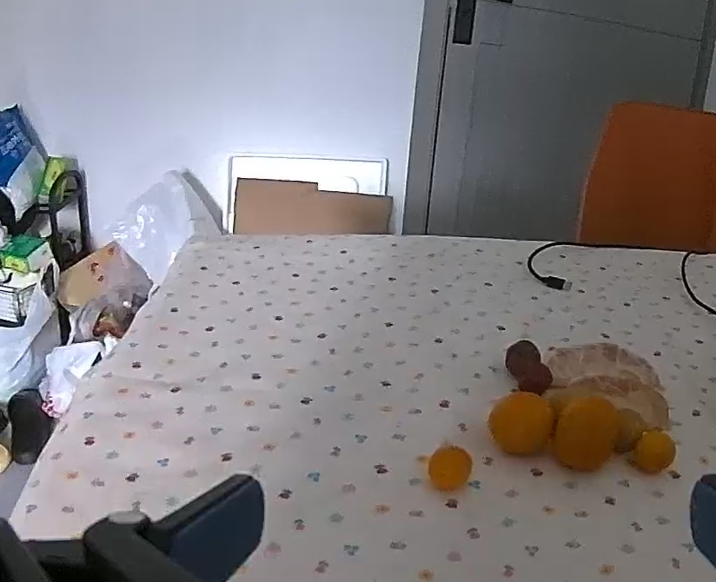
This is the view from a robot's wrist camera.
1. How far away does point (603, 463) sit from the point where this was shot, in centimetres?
35.0
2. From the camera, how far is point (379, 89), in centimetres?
178.7
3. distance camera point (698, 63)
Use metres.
1.696
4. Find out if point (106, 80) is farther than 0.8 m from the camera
Yes
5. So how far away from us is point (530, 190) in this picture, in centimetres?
187.9
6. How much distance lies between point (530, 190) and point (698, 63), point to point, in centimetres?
67.3
